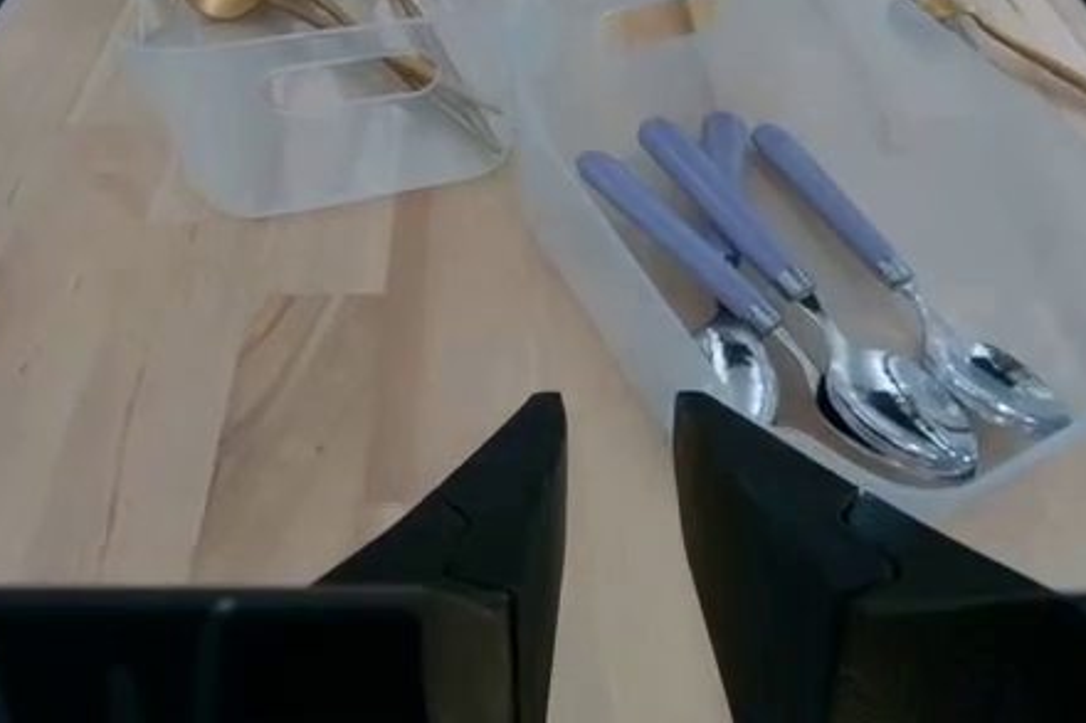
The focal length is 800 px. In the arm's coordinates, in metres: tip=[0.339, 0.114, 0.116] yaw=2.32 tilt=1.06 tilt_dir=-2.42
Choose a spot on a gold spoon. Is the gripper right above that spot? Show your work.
Gold spoon: pixel (946, 3)
Spot straight below the gripper: (569, 683)
Error right in the image ≈ 0.212 m
Error up in the image ≈ 0.352 m
Image right, in the arm's axes = (cos(yaw), sin(yaw)) = (cos(2.32), sin(2.32)) = (-0.681, 0.732)
Image up, in the arm's axes = (-sin(yaw), cos(yaw)) = (-0.732, -0.681)
Move = error right * image right + error up * image up = 0.212 * (-0.681, 0.732) + 0.352 * (-0.732, -0.681) = (-0.402, -0.085) m
Target = tip + move = (0.339, 0.114) + (-0.402, -0.085) = (-0.063, 0.029) m
Length of the move = sqrt((-0.402)^2 + (-0.085)^2) = 0.411 m
Lined up (within 0.02 m)? 0.411 >= 0.02, so no
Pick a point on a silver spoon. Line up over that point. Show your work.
Silver spoon: pixel (986, 376)
Spot straight below the gripper: (569, 683)
Error right in the image ≈ 0.141 m
Error up in the image ≈ 0.094 m
Image right, in the arm's axes = (cos(yaw), sin(yaw)) = (cos(2.32), sin(2.32)) = (-0.681, 0.732)
Image up, in the arm's axes = (-sin(yaw), cos(yaw)) = (-0.732, -0.681)
Move = error right * image right + error up * image up = 0.141 * (-0.681, 0.732) + 0.094 * (-0.732, -0.681) = (-0.165, 0.039) m
Target = tip + move = (0.339, 0.114) + (-0.165, 0.039) = (0.174, 0.153) m
Length of the move = sqrt((-0.165)^2 + 0.039^2) = 0.170 m
Lined up before moving (within 0.02 m)? 0.170 >= 0.02, so no
